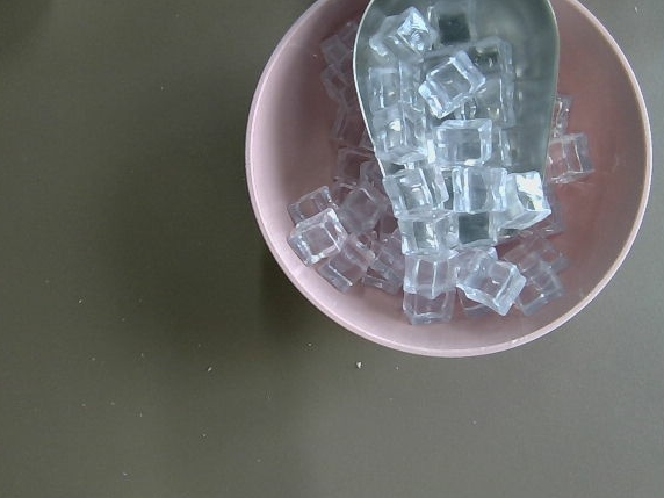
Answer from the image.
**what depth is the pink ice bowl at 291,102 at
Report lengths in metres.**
About 0.298 metres.

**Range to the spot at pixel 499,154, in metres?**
About 0.269 metres.

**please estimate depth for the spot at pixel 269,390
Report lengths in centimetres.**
About 35.7 centimetres.

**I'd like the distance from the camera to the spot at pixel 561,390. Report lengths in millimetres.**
About 353 millimetres.

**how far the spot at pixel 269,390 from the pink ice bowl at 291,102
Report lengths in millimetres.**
About 186 millimetres.

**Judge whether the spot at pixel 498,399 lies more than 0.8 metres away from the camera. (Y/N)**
N.

